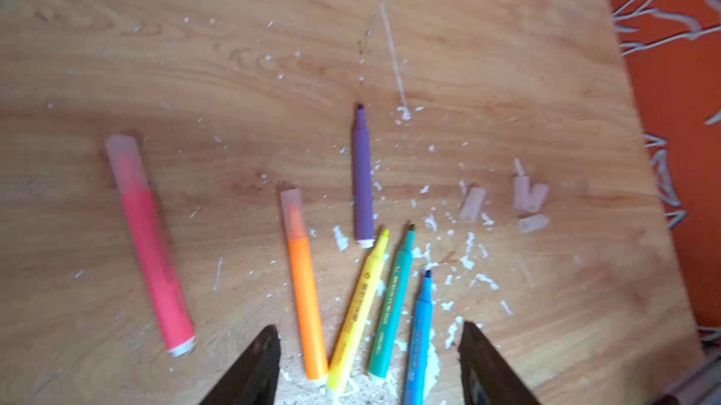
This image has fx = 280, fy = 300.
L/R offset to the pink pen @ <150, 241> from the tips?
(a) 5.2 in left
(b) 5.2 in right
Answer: a
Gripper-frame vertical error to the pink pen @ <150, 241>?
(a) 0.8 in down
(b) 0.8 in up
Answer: a
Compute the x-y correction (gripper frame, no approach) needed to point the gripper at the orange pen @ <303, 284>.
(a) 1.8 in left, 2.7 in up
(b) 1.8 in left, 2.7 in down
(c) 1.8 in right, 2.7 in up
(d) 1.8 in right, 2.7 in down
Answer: b
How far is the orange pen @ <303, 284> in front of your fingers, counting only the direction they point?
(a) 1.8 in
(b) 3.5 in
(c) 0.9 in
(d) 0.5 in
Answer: b
